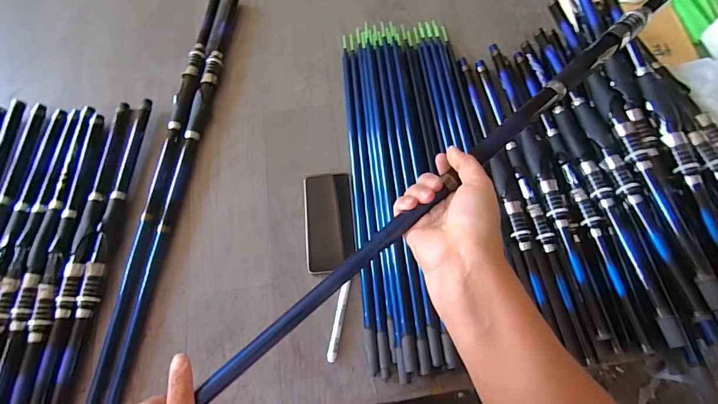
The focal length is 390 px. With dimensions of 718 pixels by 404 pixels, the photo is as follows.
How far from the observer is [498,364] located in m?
0.282

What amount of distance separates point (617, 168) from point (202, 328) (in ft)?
2.036

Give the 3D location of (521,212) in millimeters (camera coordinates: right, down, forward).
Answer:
(243, 16, 588)

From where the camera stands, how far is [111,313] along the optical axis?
0.553m

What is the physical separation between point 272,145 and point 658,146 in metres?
0.579

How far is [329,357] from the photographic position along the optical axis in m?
0.528

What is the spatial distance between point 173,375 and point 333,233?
0.338m

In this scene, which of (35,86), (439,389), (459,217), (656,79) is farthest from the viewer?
(35,86)

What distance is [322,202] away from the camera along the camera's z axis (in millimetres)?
622

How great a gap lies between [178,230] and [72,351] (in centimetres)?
20.5

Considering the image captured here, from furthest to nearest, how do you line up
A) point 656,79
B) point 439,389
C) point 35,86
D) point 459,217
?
point 35,86 → point 656,79 → point 439,389 → point 459,217

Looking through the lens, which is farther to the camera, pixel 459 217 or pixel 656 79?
pixel 656 79

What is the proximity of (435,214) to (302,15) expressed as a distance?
626mm

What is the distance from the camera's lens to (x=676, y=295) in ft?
1.571

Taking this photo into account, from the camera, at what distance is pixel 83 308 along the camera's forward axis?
54.9 centimetres

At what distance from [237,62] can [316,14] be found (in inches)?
7.65

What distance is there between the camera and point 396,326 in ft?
1.713

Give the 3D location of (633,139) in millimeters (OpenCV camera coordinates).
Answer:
(376, -86, 539)

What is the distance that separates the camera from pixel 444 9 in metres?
0.812

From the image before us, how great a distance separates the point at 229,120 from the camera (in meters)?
0.690

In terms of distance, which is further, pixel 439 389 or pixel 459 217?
pixel 439 389

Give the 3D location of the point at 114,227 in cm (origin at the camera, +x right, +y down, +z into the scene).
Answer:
(-36.8, 3.8, 59.4)

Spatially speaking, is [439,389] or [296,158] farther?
[296,158]
